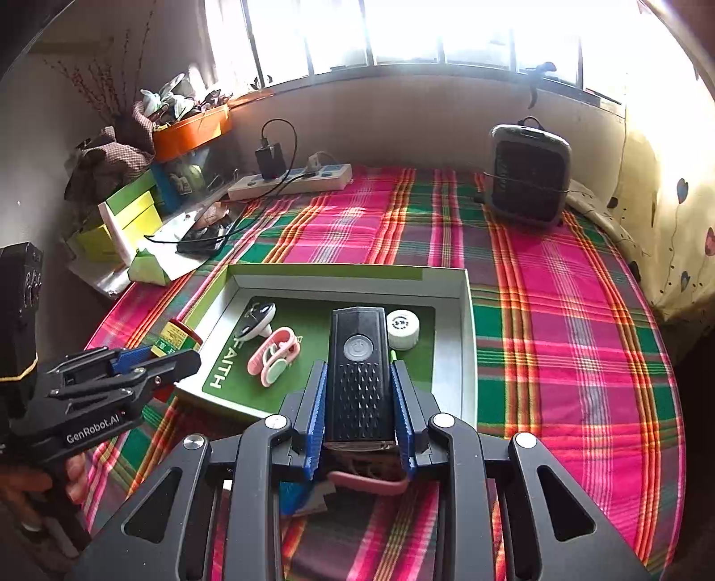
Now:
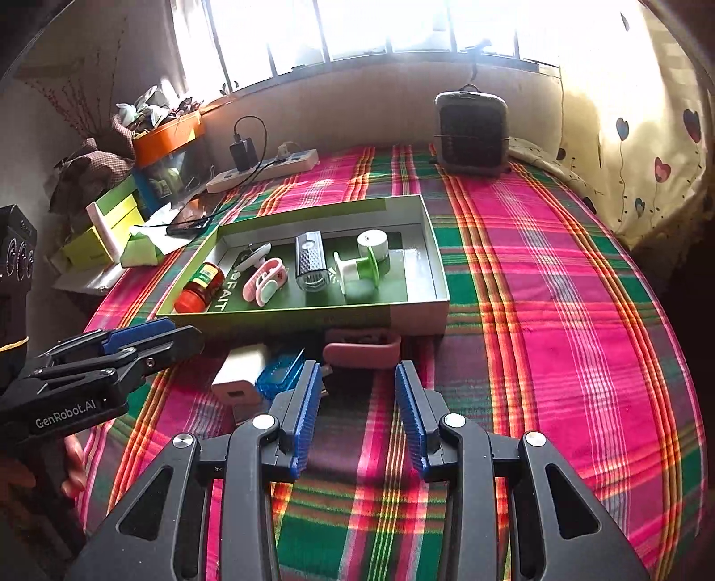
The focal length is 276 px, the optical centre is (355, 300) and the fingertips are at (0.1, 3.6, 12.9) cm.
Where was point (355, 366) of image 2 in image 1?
[360, 490]
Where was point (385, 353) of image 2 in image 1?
[391, 488]
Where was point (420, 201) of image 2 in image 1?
[464, 274]
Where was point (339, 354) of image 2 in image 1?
[345, 480]
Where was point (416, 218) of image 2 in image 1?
[455, 292]
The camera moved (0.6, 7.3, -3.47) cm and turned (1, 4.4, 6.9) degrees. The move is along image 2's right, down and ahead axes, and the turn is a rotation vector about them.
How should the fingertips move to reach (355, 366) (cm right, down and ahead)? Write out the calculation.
Match in image 1: (360, 490)
Lens distortion: too large to triangulate
Depth by eye ~ 16.7 cm
Right of the camera = (x - centre x) * depth / focal length = (355 - 355) * 16.7 / 276 = 0.0 cm
Down from the camera = (y - centre y) * depth / focal length = (366 - 300) * 16.7 / 276 = 4.0 cm
From the fingertips = (right, down, depth) - fingertips = (0.0, 4.0, 16.7) - (0.1, 3.6, 12.9) = (-0.1, 0.4, 3.8) cm
Between the fingers? no
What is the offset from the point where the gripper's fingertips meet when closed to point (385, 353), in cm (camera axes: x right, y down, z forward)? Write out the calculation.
Match in image 1: (391, 488)
Lens distortion: too large to triangulate
Depth by eye ~ 16.1 cm
Right of the camera = (x - centre x) * depth / focal length = (385 - 355) * 16.1 / 276 = 1.8 cm
Down from the camera = (y - centre y) * depth / focal length = (353 - 300) * 16.1 / 276 = 3.1 cm
From the fingertips = (right, down, depth) - fingertips = (1.8, 3.1, 16.1) - (0.1, 3.6, 12.9) = (1.7, -0.5, 3.2) cm
Between the fingers? no
